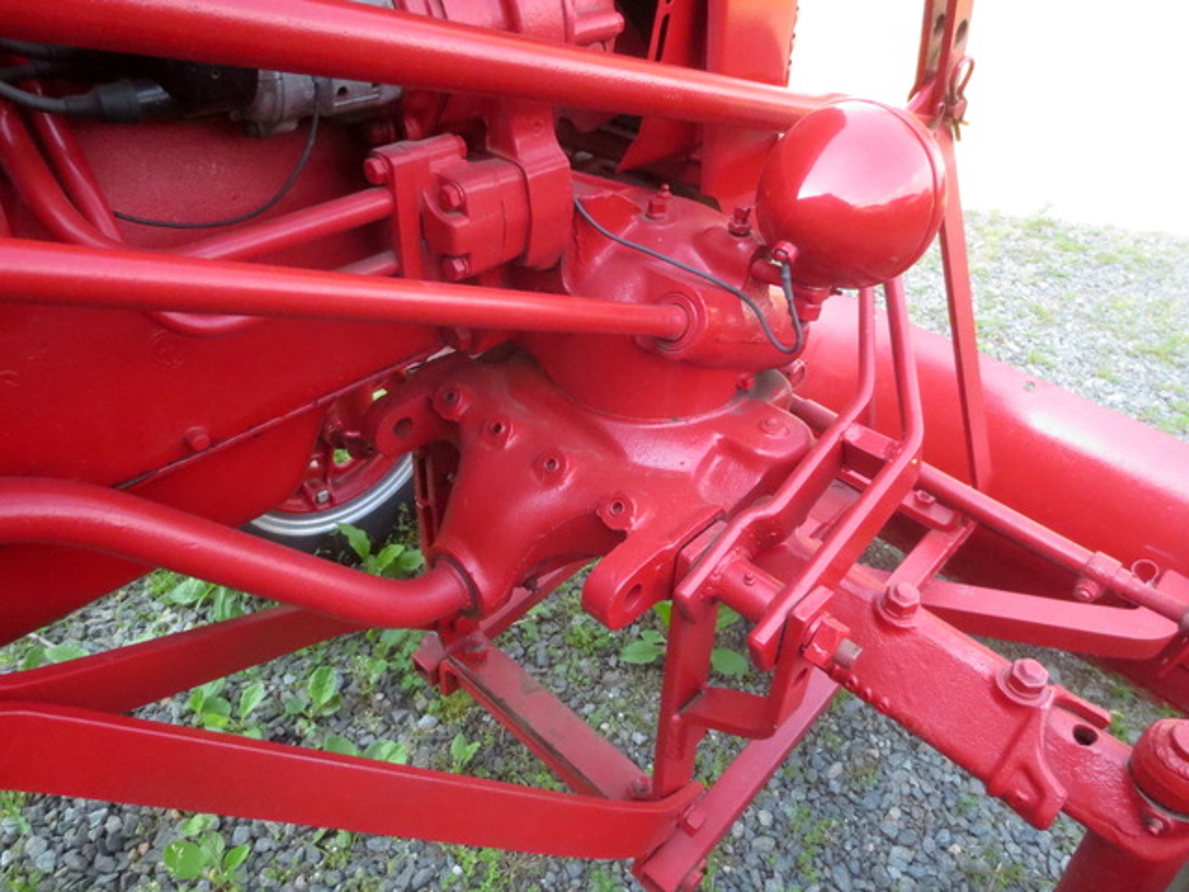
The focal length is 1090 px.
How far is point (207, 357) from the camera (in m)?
0.83
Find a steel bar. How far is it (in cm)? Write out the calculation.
Position in the image: (870, 498)
Edges: (766, 666), (900, 283)
Size in pixels = sqrt((900 - 766)^2 + (666 - 283)^2) = 406 px
Actual size ≈ 36.4 cm
Distance from the camera = focal length * actual size / size in pixels = 1090 * 36.4 / 406 = 97.7 cm
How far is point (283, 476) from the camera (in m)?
0.97
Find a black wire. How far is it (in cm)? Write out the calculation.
Position in the image: (718, 283)
Edges: (574, 205), (803, 331)
Size in pixels = sqrt((803 - 574)^2 + (331 - 205)^2) = 261 px
Actual size ≈ 21.5 cm
Distance from the camera = focal length * actual size / size in pixels = 1090 * 21.5 / 261 = 89.8 cm
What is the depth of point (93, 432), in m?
0.79
